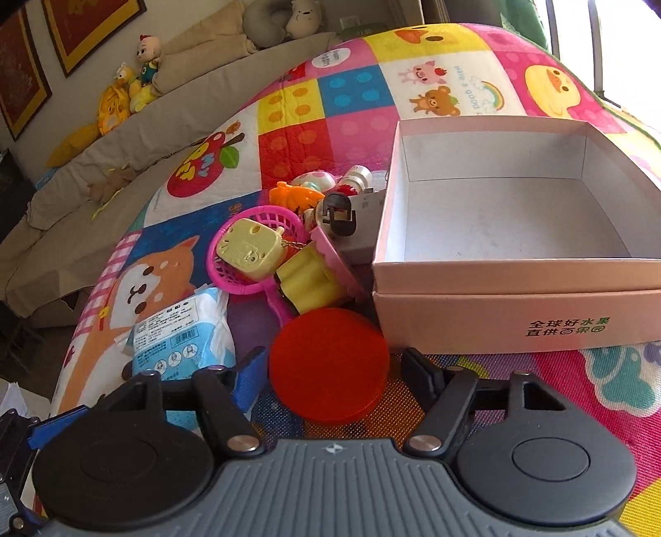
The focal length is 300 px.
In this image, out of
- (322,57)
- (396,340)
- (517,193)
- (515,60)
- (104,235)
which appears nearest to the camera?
(396,340)

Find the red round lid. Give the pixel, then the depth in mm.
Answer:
(329, 366), 130 mm

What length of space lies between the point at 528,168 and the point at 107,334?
1.502ft

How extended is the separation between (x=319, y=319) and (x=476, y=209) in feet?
0.578

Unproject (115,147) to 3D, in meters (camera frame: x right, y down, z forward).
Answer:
(-1.077, -0.653, 1.134)

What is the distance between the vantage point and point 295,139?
391 mm

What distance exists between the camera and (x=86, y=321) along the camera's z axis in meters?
0.286

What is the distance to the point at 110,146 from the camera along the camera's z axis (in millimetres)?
1133

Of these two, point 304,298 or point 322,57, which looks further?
point 322,57

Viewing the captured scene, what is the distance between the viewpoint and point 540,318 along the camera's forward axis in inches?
4.78

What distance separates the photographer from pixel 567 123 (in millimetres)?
198

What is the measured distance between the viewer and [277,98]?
16.44 inches

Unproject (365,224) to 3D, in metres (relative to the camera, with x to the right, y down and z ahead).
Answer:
(0.025, -0.043, 0.239)

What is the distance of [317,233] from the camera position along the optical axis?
178 millimetres

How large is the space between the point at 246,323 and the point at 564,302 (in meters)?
0.203

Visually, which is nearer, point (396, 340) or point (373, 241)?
point (396, 340)

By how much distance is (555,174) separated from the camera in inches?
9.27

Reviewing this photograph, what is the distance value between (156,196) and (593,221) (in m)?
0.565
